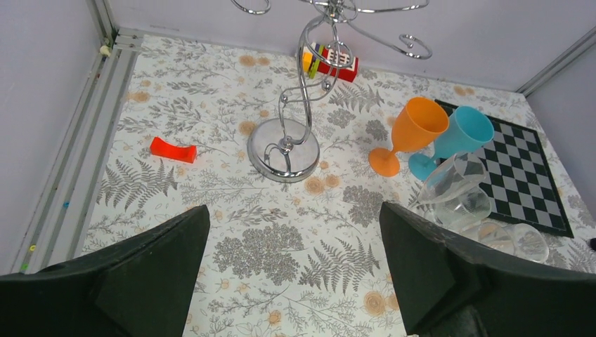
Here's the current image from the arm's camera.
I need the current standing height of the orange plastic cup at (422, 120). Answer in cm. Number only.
17
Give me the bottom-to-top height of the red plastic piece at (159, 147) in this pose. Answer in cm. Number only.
2
